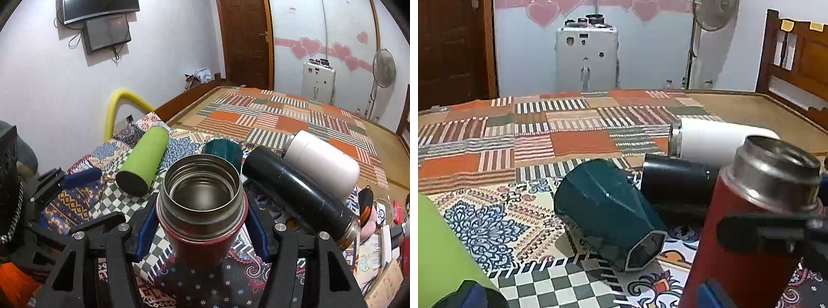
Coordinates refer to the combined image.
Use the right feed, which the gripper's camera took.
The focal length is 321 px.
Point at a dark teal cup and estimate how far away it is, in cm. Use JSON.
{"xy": [609, 218], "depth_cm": 25.4}
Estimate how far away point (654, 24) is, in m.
2.084
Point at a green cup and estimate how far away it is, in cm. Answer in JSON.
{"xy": [435, 259], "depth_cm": 19.6}
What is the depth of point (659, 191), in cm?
29.9
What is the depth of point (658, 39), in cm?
215.8
